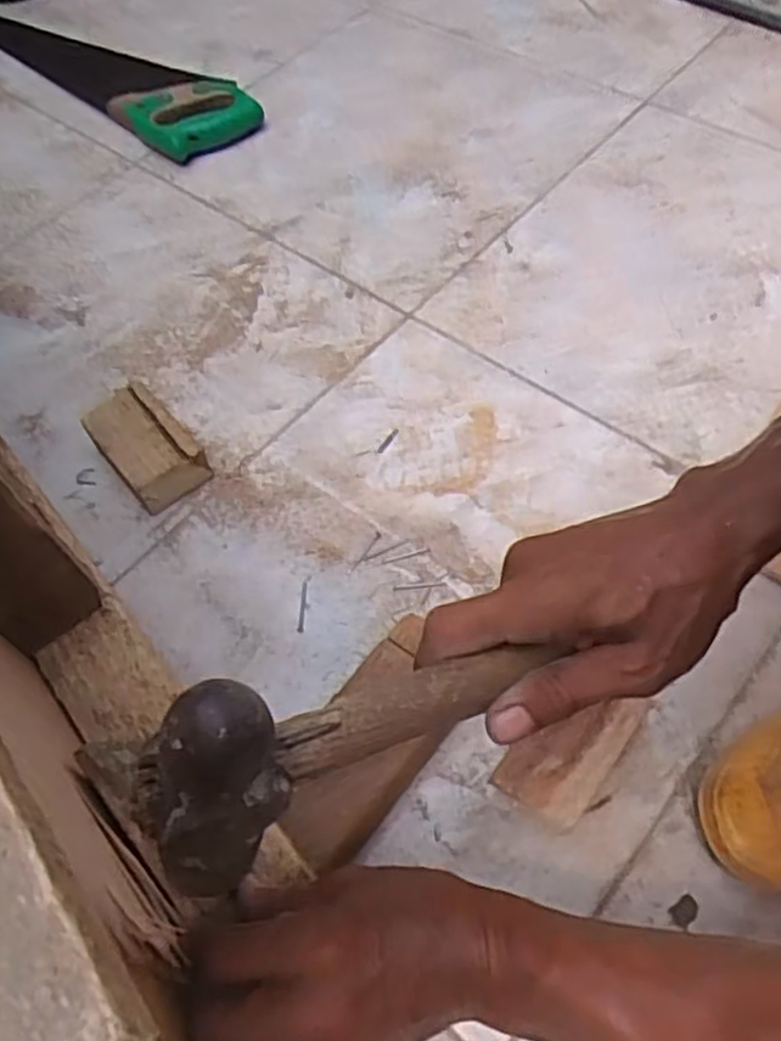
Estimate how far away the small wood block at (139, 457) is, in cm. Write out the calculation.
Edges: (108, 396), (187, 495)
Actual span ≈ 10.2 cm
Span in the image = sqrt((187 - 108)^2 + (495 - 396)^2) = 127 px
Focal length ≈ 800 px
Depth = focal length * actual span / span in the image = 800 * 10.2 / 127 = 64.3 cm
